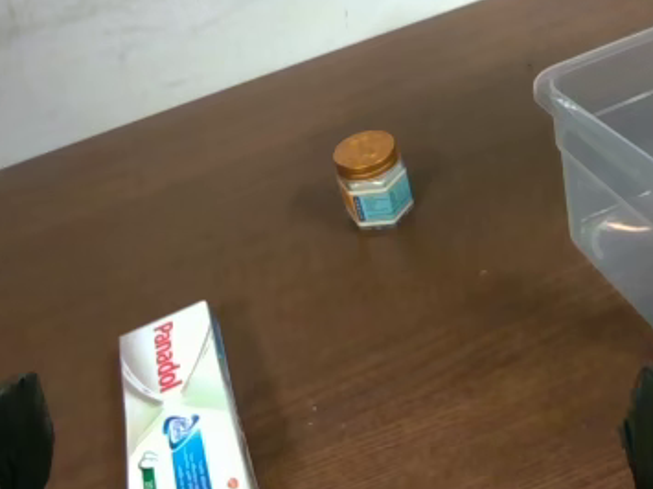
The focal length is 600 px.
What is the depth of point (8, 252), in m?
0.473
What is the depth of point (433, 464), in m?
0.252
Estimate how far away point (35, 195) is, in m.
0.539
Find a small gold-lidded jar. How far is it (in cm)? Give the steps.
Pixel: (372, 171)
Edge pixels: (358, 135), (389, 227)
Size in pixels = sqrt((389 - 358)^2 + (227 - 135)^2) = 97 px
Actual size: about 6.1 cm
Depth = focal length * actual size / size in pixels = 600 * 6.1 / 97 = 37.7 cm
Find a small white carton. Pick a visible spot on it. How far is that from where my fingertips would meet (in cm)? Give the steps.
Where the fingertips would meet: at (338, 402), depth: about 9.5 cm
Small white carton: at (188, 466), depth: about 24.8 cm
Forward = object depth - fingertip depth = 24.8 - 9.5 = 15.3 cm
Right of the fingertips: about -6.4 cm
Down from the fingertips: about 8.1 cm
Total distance = sqrt(forward^2 + right^2 + down^2) = sqrt(15.3^2 + (-6.4)^2 + 8.1^2) = 18.5 cm
